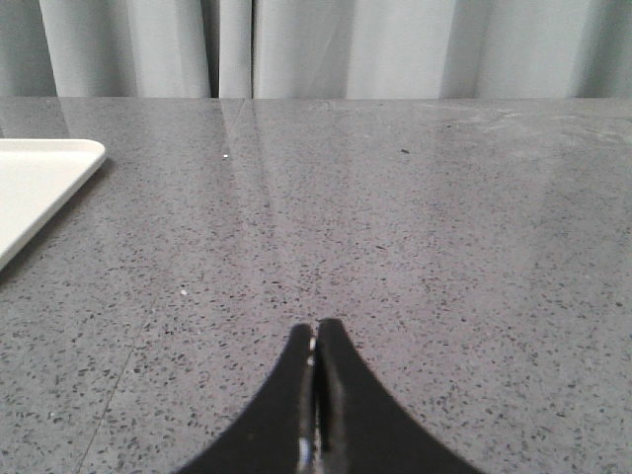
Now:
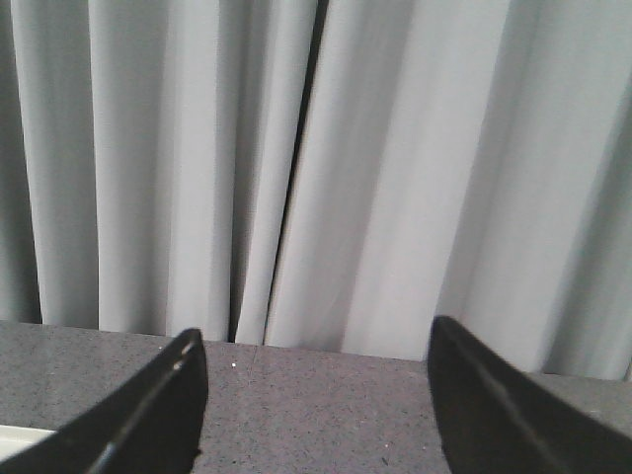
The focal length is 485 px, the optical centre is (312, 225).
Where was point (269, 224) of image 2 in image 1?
out of view
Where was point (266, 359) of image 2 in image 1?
[257, 111]
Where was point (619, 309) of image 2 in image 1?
out of view
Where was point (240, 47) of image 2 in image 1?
out of view
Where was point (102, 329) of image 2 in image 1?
[61, 95]
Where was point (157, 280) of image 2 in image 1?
[116, 34]
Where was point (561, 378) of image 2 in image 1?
[601, 101]
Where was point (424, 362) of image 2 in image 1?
[440, 100]
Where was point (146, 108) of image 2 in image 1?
out of view
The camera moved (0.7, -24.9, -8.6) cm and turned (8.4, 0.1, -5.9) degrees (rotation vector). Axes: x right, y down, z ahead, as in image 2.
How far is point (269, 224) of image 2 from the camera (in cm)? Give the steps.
Same point in image 1: out of view, so can't triangulate
Depth ~ 64.4 cm
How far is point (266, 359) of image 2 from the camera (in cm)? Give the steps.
Same point in image 1: (257, 111)
Lens distortion: small
Corrected for the turn = (257, 111) rotated by (-8.4, -0.1, 5.9) degrees = (266, 179)
Parallax in y = 179 - 359 = -180 px
Pixels from centre = 179 - 225 = -46 px
Depth = (focal length * move down - pixels from centre * move ahead) / parallax = (485 * (-24.9) - (-46) * (-8.6)) / (-180) = (-12076.5 - 395.6) / (-180) = -12472.1 / (-180) = 69.3 cm
